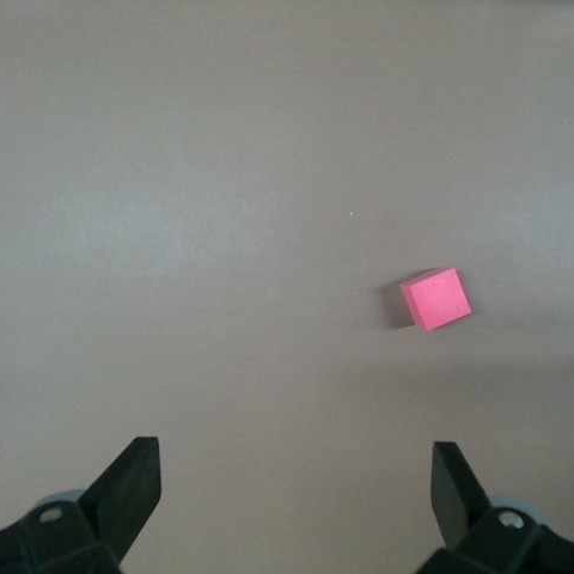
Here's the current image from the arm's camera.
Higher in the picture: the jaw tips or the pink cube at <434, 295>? the pink cube at <434, 295>
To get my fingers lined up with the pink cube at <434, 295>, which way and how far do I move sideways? 14.1 centimeters right
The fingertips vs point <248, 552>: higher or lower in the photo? higher
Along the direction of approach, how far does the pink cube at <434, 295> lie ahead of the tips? ~39.9 centimeters
